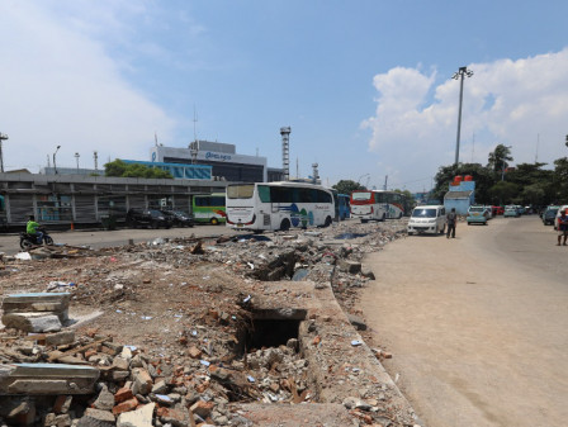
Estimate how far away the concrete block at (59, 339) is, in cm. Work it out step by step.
Edge pixels: (44, 340), (75, 336)
Physical size ~ 33.4 cm
Size in pixels = sqrt((75 - 44)**2 + (340 - 336)**2) = 31 px
Focal length ~ 310 px
Depth = focal length * physical size / size in pixels = 310 * 33.4 / 31 = 334.0 cm
